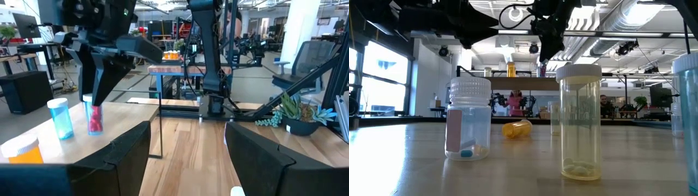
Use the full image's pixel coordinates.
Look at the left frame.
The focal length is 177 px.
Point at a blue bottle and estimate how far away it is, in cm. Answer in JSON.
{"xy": [60, 117], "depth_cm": 27.4}
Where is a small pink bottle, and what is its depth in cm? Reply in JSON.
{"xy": [93, 116], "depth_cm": 26.9}
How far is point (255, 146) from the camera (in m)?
0.07
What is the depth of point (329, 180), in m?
0.04
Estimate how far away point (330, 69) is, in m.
0.55
